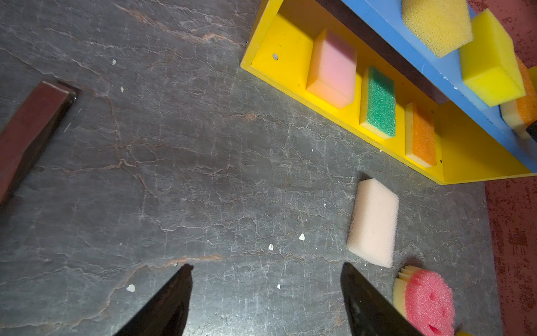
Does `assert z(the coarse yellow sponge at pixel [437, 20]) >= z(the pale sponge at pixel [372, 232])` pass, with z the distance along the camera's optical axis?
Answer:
no
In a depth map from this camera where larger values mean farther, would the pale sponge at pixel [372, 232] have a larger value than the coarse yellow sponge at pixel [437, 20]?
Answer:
yes
